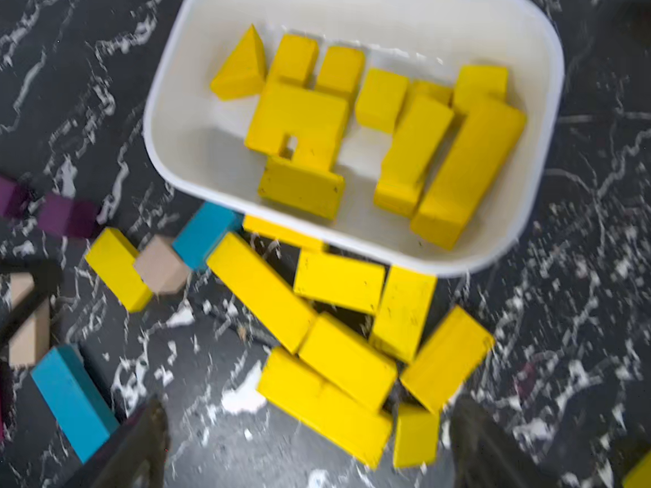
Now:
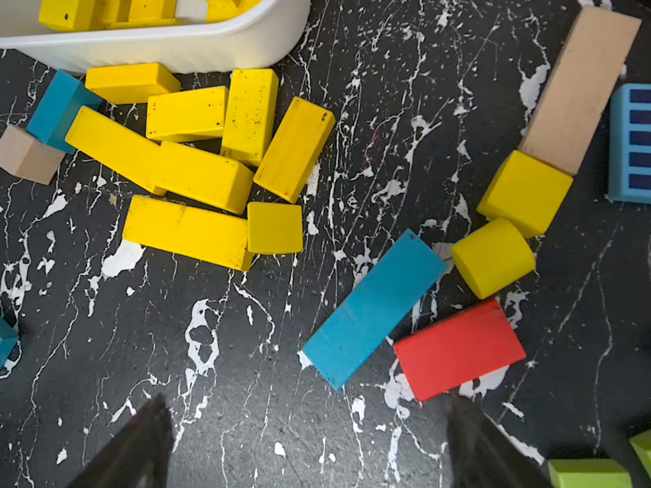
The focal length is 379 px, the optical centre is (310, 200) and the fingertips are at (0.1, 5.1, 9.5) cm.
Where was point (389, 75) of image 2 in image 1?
[554, 307]
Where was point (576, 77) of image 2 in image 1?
out of view
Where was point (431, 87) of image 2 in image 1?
[597, 337]
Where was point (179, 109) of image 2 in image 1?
[332, 276]
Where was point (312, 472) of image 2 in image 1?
out of view
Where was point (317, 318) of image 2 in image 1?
out of view
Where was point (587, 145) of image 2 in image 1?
out of view
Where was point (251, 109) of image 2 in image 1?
[410, 306]
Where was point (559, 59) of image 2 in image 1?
out of view
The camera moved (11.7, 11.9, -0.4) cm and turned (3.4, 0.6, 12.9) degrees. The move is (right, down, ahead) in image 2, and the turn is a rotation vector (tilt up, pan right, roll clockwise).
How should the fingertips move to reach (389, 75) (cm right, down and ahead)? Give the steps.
Match in image 1: (554, 307)
Lens distortion: small, but non-square pixels can throw off triangulation
Depth by eye ≈ 24.9 cm
Right of the camera ≈ 5.2 cm
Down from the camera ≈ -7.7 cm
Offset = (right, down, depth) - fingertips = (5.2, -7.7, 24.9) - (0.1, 5.1, 9.5) = (5.1, -12.8, 15.4) cm
Would the fingertips close on that exact spot? no
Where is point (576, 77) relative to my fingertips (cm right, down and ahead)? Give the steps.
Match in image 1: out of view, so can't triangulate
Depth by eye ≈ 20.8 cm
Right of the camera ≈ 14.6 cm
Down from the camera ≈ -6.3 cm
Offset = (right, down, depth) - fingertips = (14.6, -6.3, 20.8) - (0.1, 5.1, 9.5) = (14.5, -11.4, 11.3) cm
Would the fingertips close on that exact spot? no
